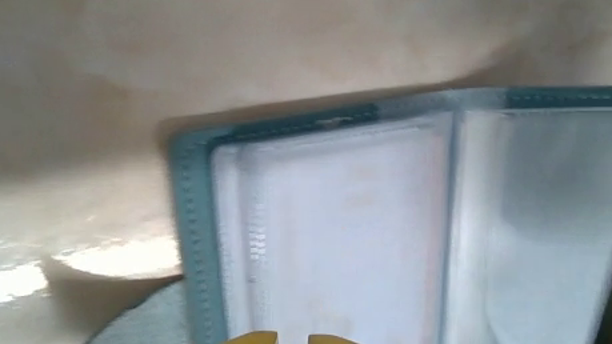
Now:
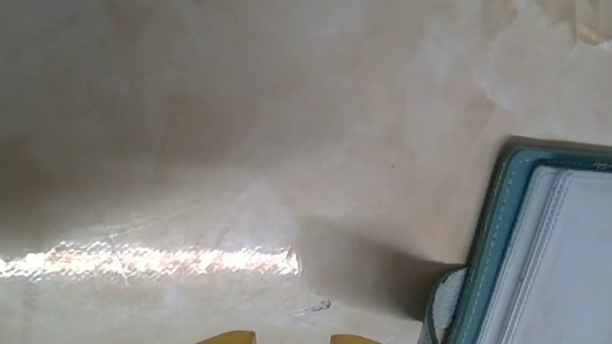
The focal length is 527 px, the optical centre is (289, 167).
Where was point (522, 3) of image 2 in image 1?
out of view
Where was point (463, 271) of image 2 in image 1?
[178, 284]
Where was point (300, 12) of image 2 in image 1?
out of view
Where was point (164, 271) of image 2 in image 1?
out of view
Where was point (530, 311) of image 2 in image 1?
[284, 310]
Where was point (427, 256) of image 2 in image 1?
[121, 277]
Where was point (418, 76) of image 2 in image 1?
out of view
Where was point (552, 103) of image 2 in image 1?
[224, 64]
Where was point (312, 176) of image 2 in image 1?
out of view
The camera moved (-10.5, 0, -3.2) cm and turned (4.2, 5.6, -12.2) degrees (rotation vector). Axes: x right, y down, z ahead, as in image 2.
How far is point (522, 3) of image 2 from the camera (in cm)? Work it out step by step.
Match in image 1: out of view, so can't triangulate
Depth by eye: about 14.4 cm
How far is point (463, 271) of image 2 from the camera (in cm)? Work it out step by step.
Match in image 1: (178, 284)
Lens distortion: small
Without the rotation = (178, 284) rotated by (-4.2, -5.6, 12.2) degrees = (93, 296)
Disparity in x = 93 - 463 = -370 px
Pixels from centre = 93 - 289 = -196 px
Depth = (focal length * move right - pixels from centre * move ahead) / disparity = (527 * (-10.5) - (-196) * (-3.2)) / (-370) = (-5533.5 - 627.2) / (-370) = -6160.7 / (-370) = 16.7 cm
